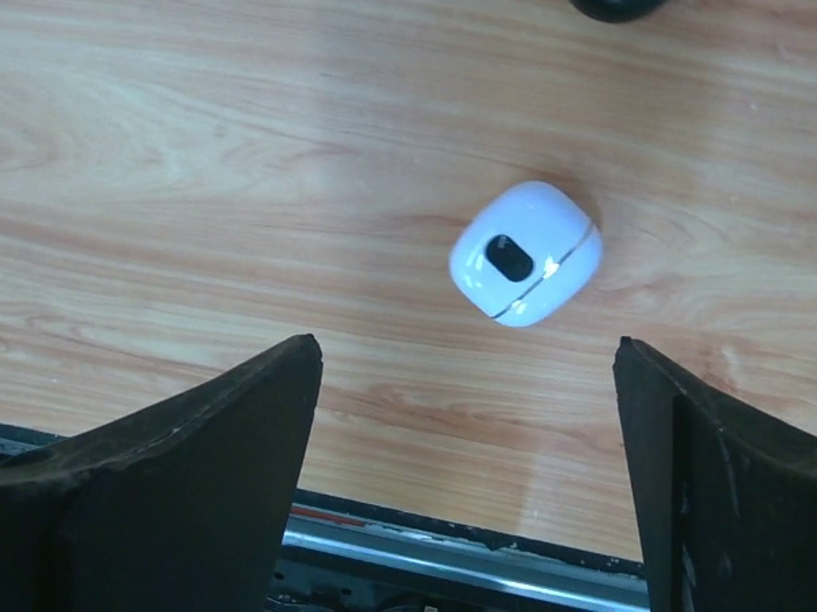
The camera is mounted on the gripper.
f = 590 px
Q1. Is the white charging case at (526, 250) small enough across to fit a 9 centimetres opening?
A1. Yep

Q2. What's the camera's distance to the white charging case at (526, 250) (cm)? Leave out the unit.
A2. 20.6

